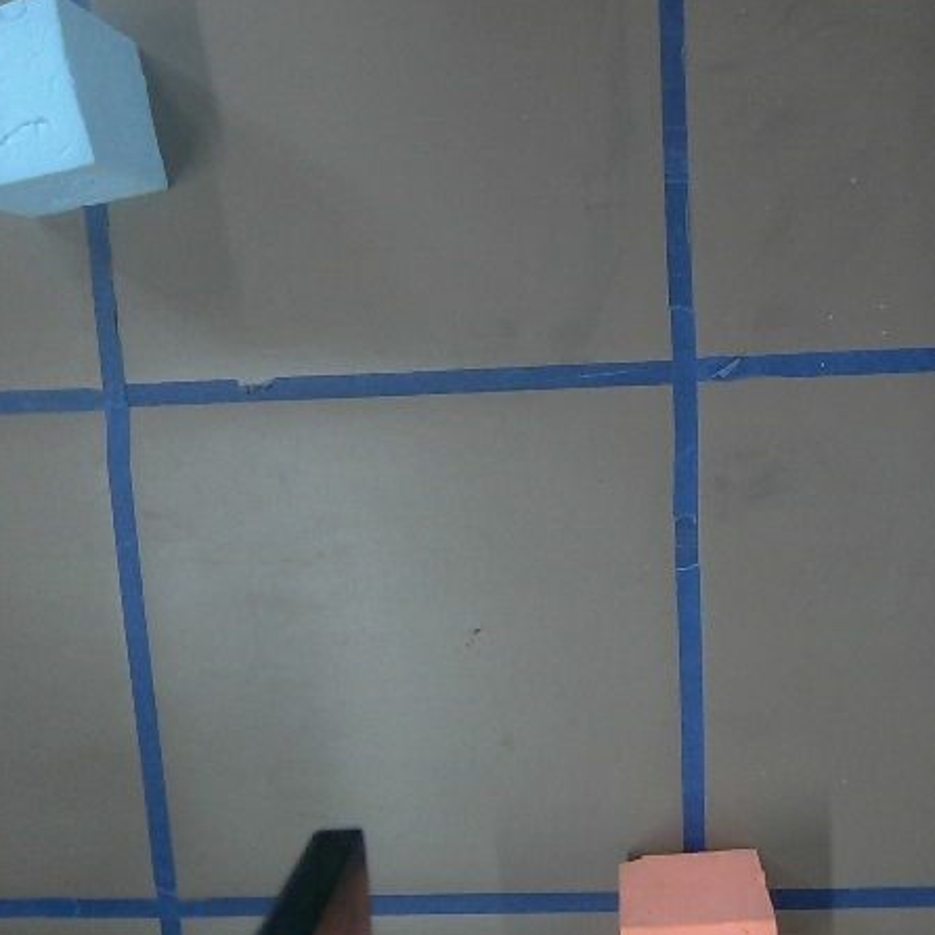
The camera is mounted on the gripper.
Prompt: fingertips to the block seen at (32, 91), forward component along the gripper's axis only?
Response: roughly 20.7 cm

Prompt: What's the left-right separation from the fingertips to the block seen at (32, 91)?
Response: left 21.0 cm

